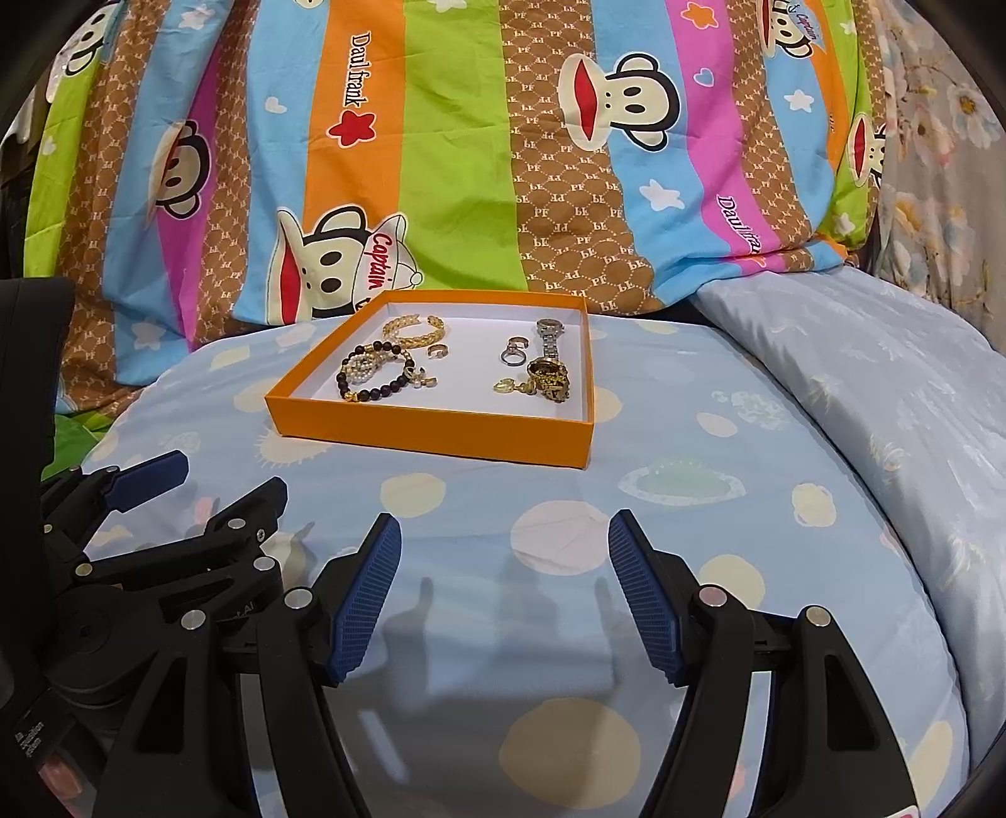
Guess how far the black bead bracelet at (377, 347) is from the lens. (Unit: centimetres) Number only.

30.4

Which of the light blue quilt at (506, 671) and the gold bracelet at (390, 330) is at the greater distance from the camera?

gold bracelet

